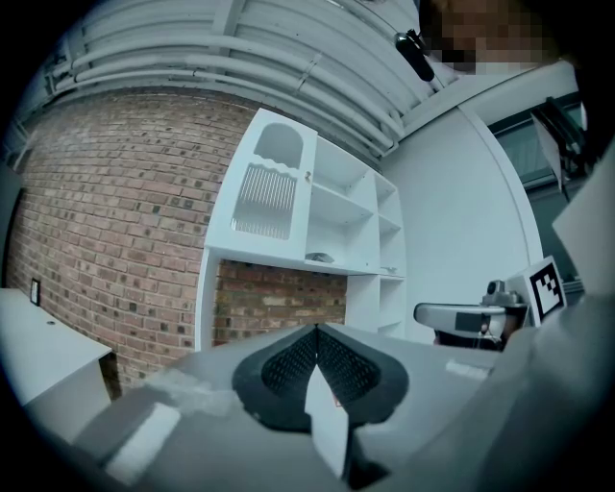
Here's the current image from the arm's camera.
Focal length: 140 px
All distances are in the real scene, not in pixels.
* **Euclidean distance the spot at x=193, y=258 to the spot at x=293, y=200:** 52.0 cm
* **the spot at x=401, y=225 depth estimate:** 85.3 cm
* **the spot at x=193, y=258 depth from viewpoint:** 55.1 cm
* **estimated depth of the spot at x=303, y=261:** 46.0 cm
* **closer: the spot at x=308, y=125 or the spot at x=293, y=200:** the spot at x=293, y=200
* **the spot at x=385, y=180 depth estimate:** 85.1 cm
* **the spot at x=401, y=169 / the spot at x=401, y=225 distance:** 79.4 cm
* **the spot at x=303, y=261 → the spot at x=308, y=125 length:** 126.3 cm
